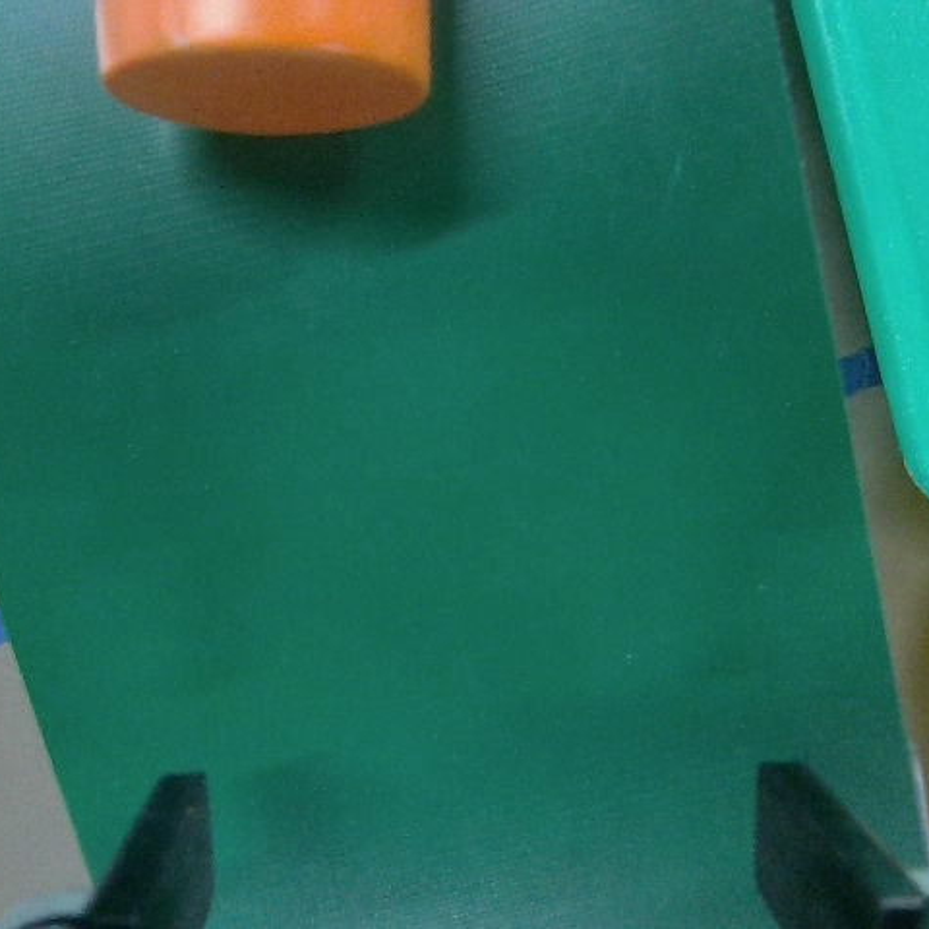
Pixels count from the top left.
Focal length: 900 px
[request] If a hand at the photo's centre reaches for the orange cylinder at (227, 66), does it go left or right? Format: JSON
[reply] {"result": "left"}
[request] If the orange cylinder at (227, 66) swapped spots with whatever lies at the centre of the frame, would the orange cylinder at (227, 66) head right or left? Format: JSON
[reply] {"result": "right"}
